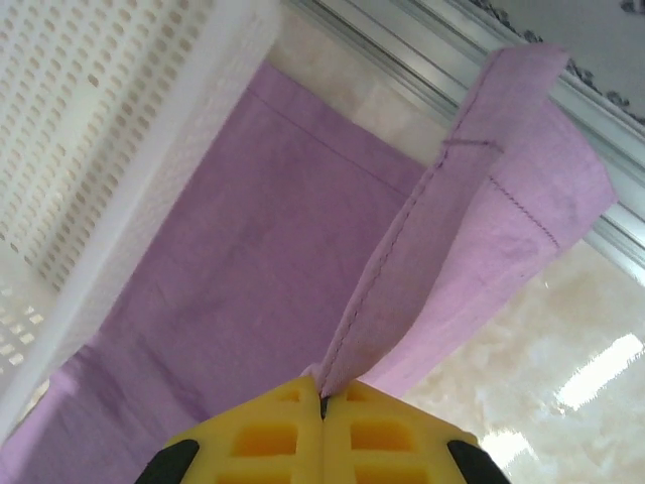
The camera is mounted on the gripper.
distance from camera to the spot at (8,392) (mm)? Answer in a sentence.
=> From the viewpoint of this photo, the spot at (8,392) is 199 millimetres away.
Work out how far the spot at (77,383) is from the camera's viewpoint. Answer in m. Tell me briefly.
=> The depth of the spot at (77,383) is 0.327 metres.
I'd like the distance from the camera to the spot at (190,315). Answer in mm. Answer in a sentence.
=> From the lens, the spot at (190,315) is about 284 millimetres away.
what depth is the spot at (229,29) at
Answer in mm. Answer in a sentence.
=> The estimated depth of the spot at (229,29) from the camera is 142 millimetres.
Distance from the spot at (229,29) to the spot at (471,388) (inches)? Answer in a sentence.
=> The estimated distance from the spot at (229,29) to the spot at (471,388) is 9.0 inches.
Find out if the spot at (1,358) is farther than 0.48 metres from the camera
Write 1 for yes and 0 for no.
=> 0
